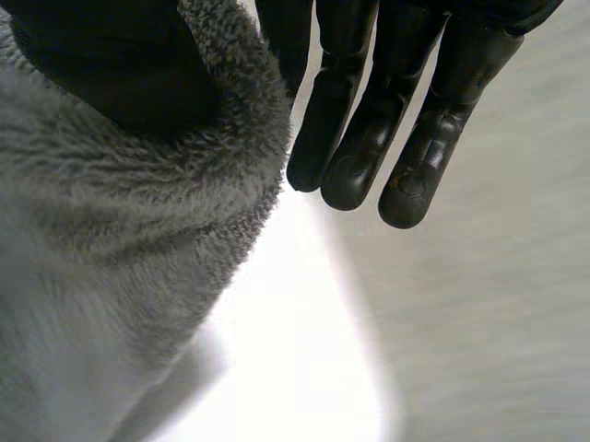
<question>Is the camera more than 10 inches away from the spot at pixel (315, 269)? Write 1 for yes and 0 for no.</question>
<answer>1</answer>
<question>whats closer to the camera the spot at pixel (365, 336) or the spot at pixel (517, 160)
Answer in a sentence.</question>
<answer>The spot at pixel (517, 160) is closer.</answer>
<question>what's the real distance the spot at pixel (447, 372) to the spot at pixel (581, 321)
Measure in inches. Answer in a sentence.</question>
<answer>My estimate is 8.1 inches.</answer>
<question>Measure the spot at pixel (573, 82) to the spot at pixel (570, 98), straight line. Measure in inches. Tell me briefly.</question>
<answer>About 0.8 inches, straight-line.</answer>
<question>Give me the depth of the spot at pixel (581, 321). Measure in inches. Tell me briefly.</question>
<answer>Around 19.7 inches.</answer>
